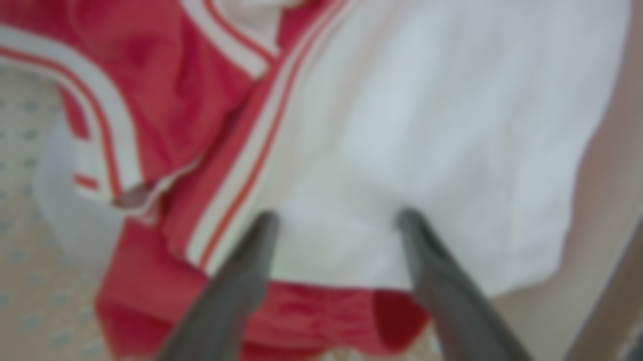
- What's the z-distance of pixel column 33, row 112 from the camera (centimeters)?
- about 13.5 cm
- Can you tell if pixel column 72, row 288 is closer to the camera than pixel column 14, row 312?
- nope
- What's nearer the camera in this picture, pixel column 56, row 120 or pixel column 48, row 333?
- pixel column 48, row 333
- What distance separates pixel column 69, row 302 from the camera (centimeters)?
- about 13.5 cm
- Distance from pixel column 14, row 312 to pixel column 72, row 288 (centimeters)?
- about 2.5 cm
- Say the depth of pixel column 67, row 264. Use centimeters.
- about 14.7 cm
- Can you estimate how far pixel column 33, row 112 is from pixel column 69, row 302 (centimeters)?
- about 8.7 cm
